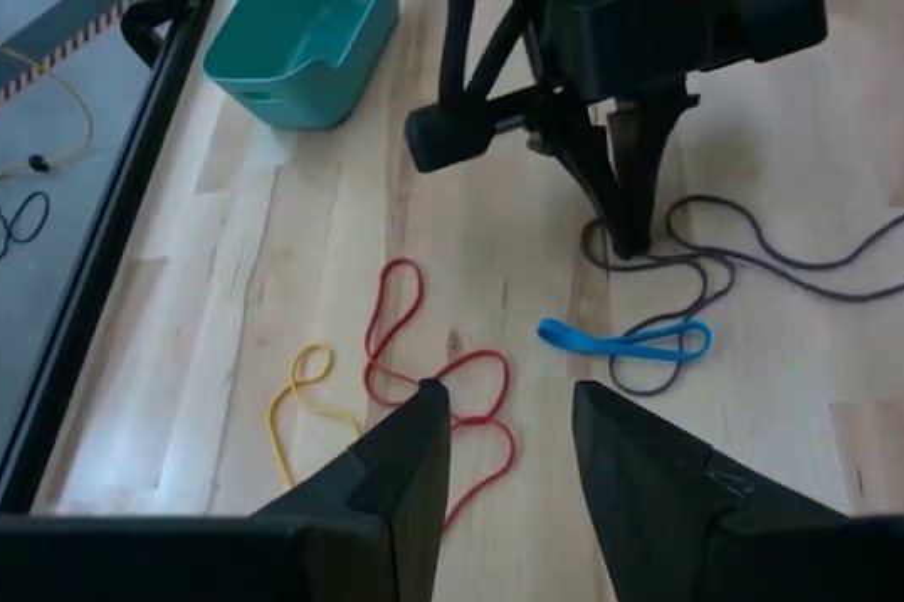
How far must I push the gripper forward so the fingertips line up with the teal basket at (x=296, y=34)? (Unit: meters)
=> 0.405 meters
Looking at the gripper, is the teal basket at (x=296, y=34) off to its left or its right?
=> left
